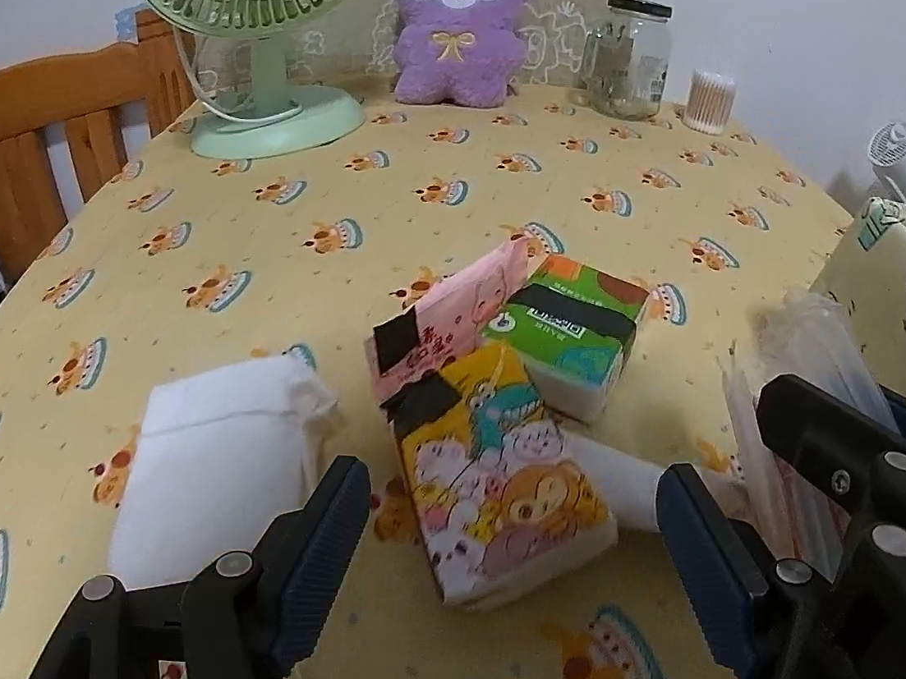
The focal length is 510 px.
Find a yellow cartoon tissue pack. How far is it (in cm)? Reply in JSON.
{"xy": [511, 513], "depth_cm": 12.9}
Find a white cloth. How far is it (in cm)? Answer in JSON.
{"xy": [227, 439], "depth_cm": 14.0}
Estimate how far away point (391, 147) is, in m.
0.39
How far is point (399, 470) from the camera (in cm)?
17.1
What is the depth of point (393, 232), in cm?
29.0
